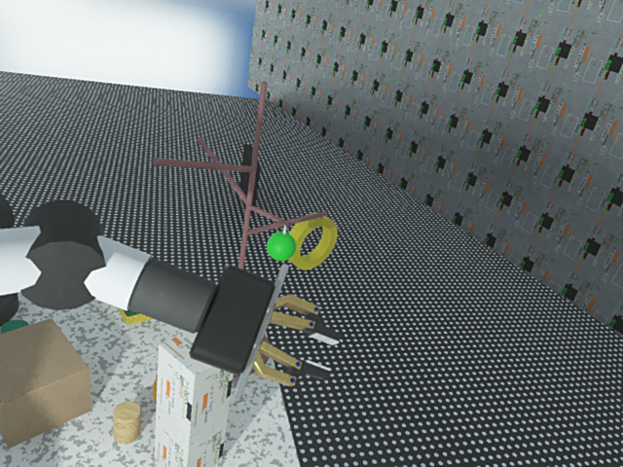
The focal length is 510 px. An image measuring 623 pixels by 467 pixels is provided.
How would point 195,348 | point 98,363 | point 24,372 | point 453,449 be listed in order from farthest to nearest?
1. point 453,449
2. point 98,363
3. point 24,372
4. point 195,348

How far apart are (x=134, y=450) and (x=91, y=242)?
0.423 meters

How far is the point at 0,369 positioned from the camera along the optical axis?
69.9 centimetres

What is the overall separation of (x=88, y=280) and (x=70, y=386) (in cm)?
36.6

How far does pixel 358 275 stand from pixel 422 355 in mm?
566

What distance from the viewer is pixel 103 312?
0.964 metres

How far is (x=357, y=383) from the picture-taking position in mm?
1824

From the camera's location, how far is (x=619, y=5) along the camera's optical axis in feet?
7.366

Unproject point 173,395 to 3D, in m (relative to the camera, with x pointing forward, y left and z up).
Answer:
(0.633, 0.170, -0.200)

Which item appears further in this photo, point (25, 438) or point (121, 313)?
point (121, 313)

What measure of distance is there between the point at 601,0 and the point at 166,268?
8.469 feet

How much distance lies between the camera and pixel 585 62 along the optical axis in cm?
239.8

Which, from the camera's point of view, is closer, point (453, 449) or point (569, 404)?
point (453, 449)

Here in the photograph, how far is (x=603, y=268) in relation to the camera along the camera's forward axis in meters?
2.435

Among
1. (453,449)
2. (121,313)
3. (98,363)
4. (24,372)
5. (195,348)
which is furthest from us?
(453,449)

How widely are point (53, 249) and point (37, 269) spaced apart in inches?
0.84

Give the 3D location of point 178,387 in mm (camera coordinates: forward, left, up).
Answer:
(620, 161, -187)

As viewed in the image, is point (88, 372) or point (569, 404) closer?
point (88, 372)

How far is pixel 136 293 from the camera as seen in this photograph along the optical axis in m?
0.438

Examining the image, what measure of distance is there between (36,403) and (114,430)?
110 millimetres

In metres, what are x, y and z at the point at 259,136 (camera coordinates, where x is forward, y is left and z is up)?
(0.743, 0.076, 0.140)

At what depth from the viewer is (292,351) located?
191.3 centimetres

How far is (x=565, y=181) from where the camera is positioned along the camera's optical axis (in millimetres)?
2549
